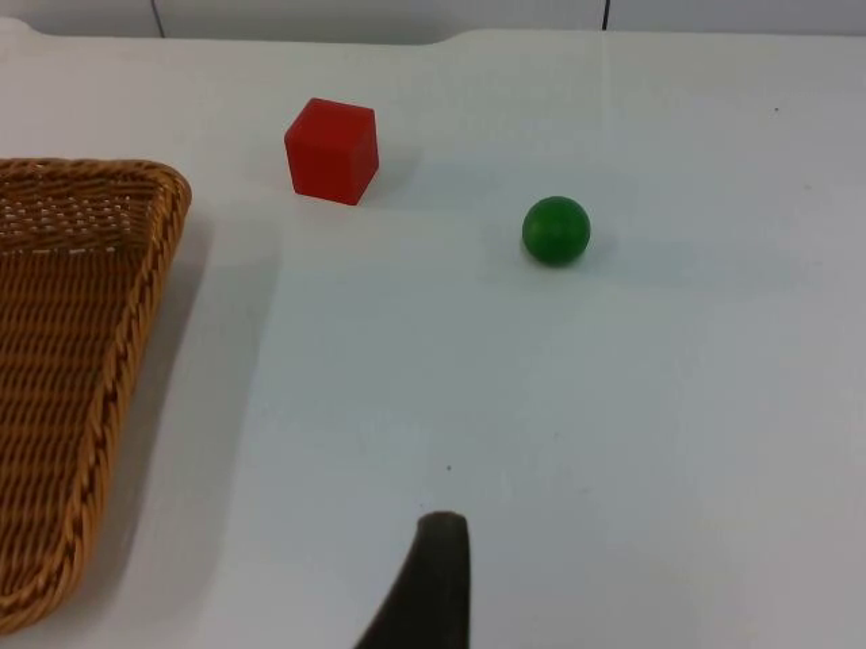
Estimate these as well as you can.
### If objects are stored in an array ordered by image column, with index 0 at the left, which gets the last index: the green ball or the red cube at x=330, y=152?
The green ball.

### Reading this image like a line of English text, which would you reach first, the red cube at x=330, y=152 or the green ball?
The red cube.

